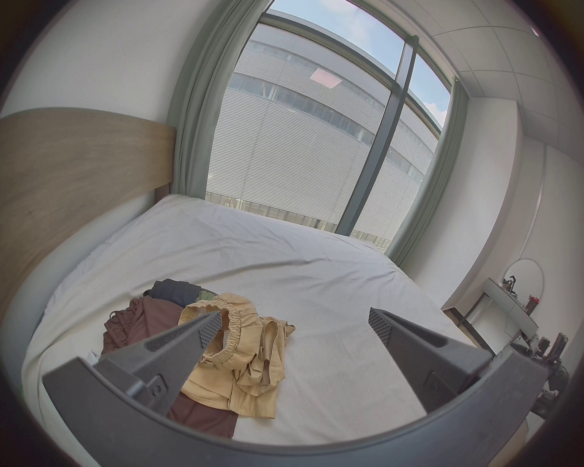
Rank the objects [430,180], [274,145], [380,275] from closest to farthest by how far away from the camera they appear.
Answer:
[380,275], [274,145], [430,180]

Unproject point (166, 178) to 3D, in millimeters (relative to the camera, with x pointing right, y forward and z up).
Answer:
(-850, 858, 371)

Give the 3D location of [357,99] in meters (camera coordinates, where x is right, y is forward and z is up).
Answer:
(0.598, 1.090, 1.215)

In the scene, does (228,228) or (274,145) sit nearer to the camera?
(228,228)

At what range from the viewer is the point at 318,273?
0.77 m

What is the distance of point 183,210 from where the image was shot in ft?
2.72

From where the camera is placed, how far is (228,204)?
1.27m

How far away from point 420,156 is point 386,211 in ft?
2.57

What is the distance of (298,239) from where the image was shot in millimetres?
1059

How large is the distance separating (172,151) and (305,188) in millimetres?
1098

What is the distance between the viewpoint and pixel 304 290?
619mm

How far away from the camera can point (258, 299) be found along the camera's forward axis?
0.50 meters

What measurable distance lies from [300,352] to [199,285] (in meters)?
0.37

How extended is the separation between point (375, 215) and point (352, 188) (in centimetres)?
39.2

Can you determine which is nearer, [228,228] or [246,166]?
[228,228]

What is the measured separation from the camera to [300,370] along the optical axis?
0.33 metres

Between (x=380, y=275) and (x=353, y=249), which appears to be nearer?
(x=380, y=275)

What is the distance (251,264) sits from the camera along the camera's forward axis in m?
0.64

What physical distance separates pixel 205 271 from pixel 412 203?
2.15 metres

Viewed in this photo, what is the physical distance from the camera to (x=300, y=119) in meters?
1.10

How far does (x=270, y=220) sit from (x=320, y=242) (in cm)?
40.9

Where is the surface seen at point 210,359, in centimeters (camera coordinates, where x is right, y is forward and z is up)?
(-14.9, 21.9, -23.0)

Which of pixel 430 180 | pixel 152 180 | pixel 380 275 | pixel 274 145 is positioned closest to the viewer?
pixel 152 180
